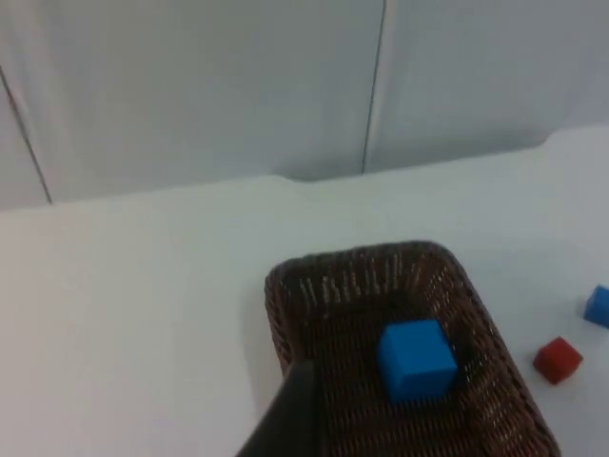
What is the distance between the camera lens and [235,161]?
739 millimetres

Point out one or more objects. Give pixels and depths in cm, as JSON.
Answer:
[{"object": "basket", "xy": [285, 305], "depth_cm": 55.5}, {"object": "large blue block", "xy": [416, 358], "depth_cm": 49.9}]

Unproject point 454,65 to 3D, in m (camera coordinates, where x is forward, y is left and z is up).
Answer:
(0.723, -0.179, 0.214)

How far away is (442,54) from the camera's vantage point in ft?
2.312

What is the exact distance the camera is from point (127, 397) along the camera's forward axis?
1.772 feet

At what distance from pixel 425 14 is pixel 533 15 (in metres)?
0.142

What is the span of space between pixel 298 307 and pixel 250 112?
0.826 feet

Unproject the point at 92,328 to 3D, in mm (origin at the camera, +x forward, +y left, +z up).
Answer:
(591, 217, -90)

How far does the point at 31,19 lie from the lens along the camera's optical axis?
548 millimetres

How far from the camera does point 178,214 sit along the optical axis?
70.9 cm

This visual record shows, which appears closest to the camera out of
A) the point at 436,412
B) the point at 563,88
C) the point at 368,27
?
the point at 436,412

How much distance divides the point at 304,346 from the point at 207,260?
0.162 metres

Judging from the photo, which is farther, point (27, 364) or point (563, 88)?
point (563, 88)

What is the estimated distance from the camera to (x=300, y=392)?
0.125m

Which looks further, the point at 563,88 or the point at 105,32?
the point at 563,88

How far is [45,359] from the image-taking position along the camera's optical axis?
566 mm

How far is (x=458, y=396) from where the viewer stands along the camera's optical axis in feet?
1.767

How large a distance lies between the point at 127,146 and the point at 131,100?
2.47 inches
